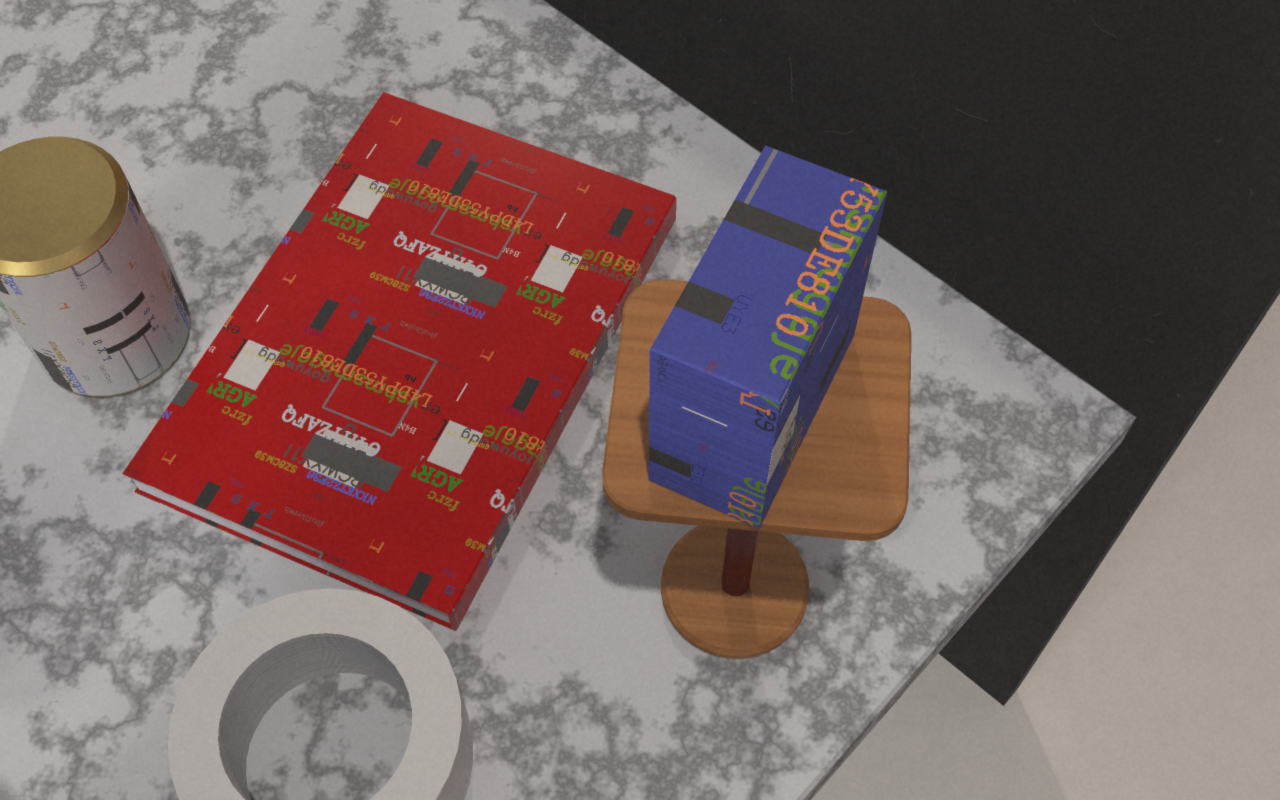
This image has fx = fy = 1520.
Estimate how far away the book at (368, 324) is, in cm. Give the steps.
Actual span ≈ 17.1 cm
Edges: (262, 268), (563, 428)
Span in the image = √((563 − 262)² + (428 − 268)²) = 341 px
Distance = focal length × actual span / span in the image = 1520 × 17.1 / 341 = 76.2 cm
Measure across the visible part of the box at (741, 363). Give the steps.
Actual span ≈ 11.7 cm
Edges: (678, 492), (835, 172)
Span in the image = √((835 − 678)² + (492 − 172)²) = 356 px
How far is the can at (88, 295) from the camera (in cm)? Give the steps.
Actual span ≈ 12.5 cm
Edges: (16, 144), (134, 389)
Span in the image = √((134 − 16)² + (389 − 144)²) = 272 px
Distance = focal length × actual span / span in the image = 1520 × 12.5 / 272 = 69.9 cm
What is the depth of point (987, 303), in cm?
96.2
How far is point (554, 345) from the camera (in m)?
0.72
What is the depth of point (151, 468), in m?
0.68
